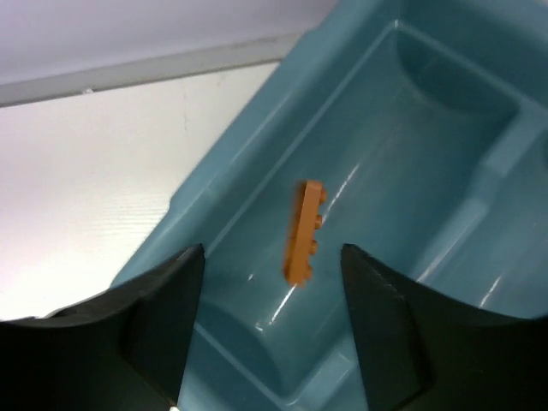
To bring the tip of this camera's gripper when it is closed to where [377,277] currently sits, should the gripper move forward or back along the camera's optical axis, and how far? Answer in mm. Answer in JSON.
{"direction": "back", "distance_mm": 48}

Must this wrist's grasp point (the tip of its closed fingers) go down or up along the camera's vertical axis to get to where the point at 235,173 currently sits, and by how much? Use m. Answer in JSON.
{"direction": "up", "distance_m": 0.038}

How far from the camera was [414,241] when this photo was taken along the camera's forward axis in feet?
0.818

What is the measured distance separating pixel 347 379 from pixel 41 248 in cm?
28.0

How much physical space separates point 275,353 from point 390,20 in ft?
0.812

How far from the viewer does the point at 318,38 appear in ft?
0.632

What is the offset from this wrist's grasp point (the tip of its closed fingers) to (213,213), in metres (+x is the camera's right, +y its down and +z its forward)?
(-0.034, -0.015, 0.053)

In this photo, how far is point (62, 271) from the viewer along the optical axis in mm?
297

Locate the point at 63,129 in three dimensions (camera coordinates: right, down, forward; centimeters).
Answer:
(-19.4, -7.0, 31.3)

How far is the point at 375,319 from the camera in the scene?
0.099 meters

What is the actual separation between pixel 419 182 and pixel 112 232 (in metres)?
0.259

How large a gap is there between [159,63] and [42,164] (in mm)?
145

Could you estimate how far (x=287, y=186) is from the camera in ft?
0.803

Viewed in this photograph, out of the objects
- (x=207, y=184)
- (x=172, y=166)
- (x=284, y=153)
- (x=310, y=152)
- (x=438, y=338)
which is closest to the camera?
(x=438, y=338)

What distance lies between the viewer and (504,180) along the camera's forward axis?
0.211 meters

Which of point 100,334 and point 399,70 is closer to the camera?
point 100,334

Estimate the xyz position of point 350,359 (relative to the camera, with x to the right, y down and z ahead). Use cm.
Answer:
(4.9, 9.6, 20.7)

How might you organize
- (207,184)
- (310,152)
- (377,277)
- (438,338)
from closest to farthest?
(438,338), (377,277), (207,184), (310,152)

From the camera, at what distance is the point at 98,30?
0.278m

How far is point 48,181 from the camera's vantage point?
1.013ft

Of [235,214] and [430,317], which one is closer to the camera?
[430,317]

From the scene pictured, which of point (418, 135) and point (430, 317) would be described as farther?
point (418, 135)

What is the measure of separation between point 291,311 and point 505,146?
0.614 feet

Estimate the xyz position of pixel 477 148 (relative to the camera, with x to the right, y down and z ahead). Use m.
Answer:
(0.153, -0.041, 0.249)

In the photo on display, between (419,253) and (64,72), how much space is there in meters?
0.350

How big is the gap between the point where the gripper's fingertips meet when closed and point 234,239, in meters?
0.094

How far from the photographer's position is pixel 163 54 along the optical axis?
311mm
